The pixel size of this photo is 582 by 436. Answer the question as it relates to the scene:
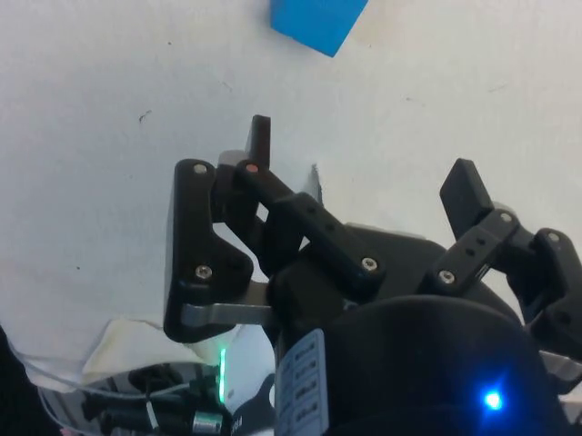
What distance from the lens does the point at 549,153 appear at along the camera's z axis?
1.678ft

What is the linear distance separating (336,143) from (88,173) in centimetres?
23.0

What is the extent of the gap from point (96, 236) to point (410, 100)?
0.34 m

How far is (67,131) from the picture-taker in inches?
19.08

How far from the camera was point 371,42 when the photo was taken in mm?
436

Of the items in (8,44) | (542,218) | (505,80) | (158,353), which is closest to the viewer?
(8,44)

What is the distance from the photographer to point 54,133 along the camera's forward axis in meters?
0.48

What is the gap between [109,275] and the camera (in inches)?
23.98

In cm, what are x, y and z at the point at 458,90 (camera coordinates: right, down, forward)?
(13.9, -11.5, 46.5)

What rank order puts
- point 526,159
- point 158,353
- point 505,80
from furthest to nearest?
point 158,353
point 526,159
point 505,80

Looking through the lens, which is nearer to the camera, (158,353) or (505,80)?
(505,80)

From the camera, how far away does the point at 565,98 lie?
47.3cm

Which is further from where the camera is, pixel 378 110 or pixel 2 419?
pixel 2 419

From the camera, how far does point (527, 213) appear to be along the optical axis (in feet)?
1.84

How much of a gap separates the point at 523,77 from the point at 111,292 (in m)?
0.47

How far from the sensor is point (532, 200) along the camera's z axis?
54.9 cm

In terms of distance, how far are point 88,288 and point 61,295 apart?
35 mm

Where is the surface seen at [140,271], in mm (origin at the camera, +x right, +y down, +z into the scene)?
(-166, 47, 605)

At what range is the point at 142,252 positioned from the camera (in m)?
0.59

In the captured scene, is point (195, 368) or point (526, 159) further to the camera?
point (195, 368)

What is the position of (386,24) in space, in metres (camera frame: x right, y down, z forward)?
(0.071, -0.156, 0.426)

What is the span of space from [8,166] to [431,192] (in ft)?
1.30

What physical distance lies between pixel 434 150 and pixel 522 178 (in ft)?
0.31
